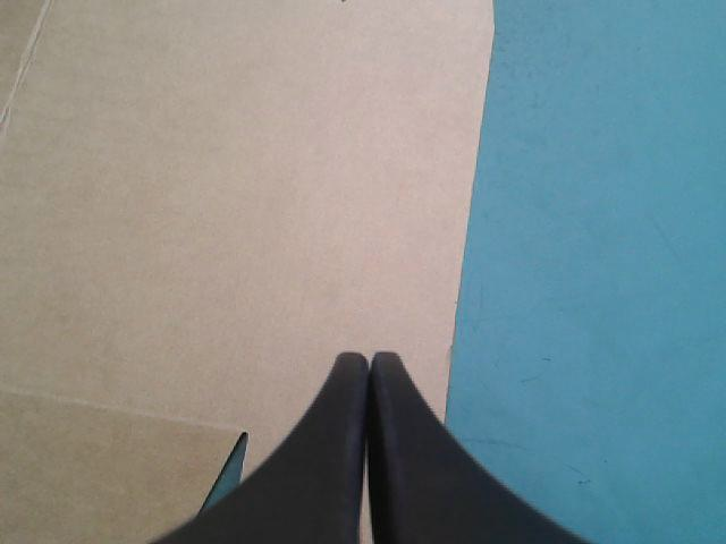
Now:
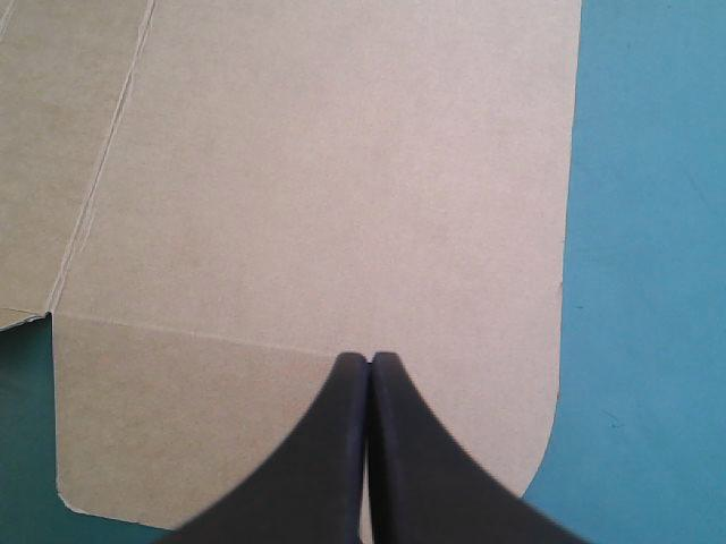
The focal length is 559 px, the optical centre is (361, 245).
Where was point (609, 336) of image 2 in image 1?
[577, 388]
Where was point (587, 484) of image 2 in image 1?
hidden
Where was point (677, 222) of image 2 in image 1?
[644, 269]
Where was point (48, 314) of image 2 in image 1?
out of view
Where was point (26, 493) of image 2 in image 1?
out of view
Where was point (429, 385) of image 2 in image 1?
hidden
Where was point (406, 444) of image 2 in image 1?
on the gripper
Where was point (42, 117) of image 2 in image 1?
out of view
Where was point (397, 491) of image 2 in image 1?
on the gripper
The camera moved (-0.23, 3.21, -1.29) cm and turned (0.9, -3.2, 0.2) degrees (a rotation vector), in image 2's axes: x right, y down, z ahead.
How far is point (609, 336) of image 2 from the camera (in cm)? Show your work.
Same point in image 1: (577, 388)
Lens distortion: small
Corrected for the turn = (577, 388) rotated by (-0.9, 3.2, -0.2) degrees = (615, 400)
Parallax in y = 400 - 336 = 64 px
Pixels from centre = 400 - 245 = 155 px
Depth = (focal length × move down - pixels from centre × move ahead) / parallax = (559 × 3.21 - 155 × (-1.29)) / 64 = (1794.39 - (-199.95)) / 64 = 1994.34 / 64 = 31.2 cm
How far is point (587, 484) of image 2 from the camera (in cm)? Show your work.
Same point in image 1: hidden, so can't triangulate
Estimated depth ≈ 29.1 cm
